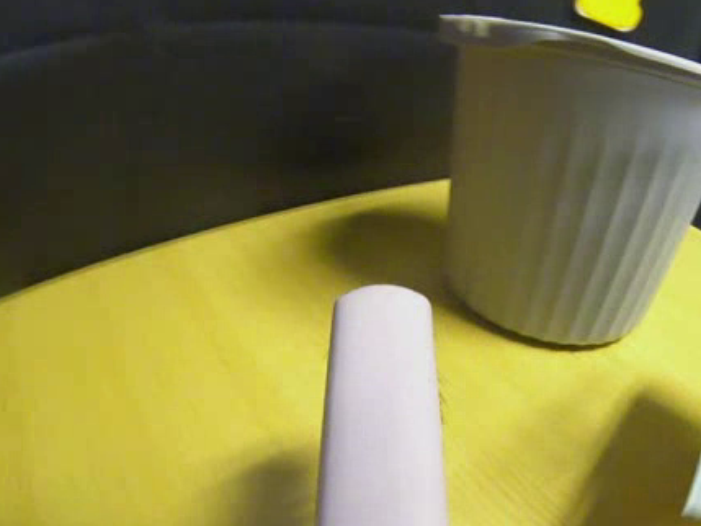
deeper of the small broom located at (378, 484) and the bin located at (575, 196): bin
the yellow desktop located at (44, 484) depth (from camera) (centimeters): 21.9
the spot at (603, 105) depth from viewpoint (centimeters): 23.3
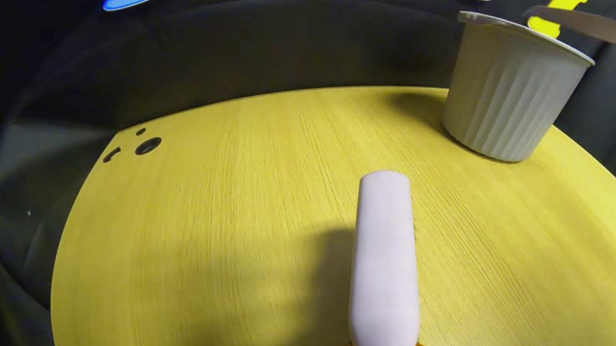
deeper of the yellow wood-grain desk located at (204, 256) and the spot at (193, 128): spot at (193, 128)
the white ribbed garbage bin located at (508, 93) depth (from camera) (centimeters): 25.1
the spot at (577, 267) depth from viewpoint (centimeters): 16.4
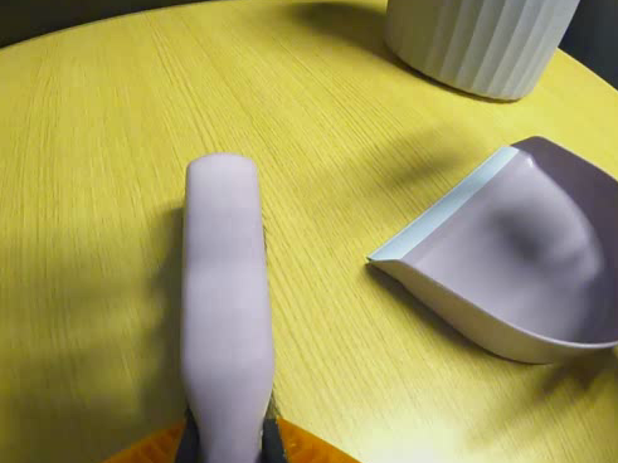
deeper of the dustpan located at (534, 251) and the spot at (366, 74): spot at (366, 74)
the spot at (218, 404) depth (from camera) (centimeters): 11.2
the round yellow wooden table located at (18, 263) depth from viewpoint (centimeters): 18.2
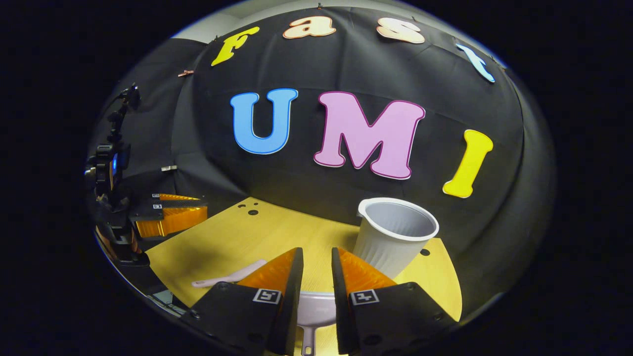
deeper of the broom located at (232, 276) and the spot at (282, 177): spot at (282, 177)
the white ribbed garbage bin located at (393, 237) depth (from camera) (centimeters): 28.8
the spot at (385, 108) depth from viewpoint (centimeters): 42.3
